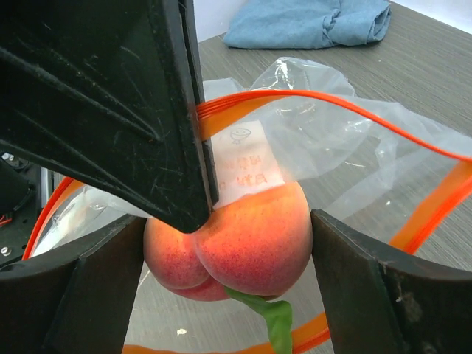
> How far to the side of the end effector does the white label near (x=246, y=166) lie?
Right 0.8cm.
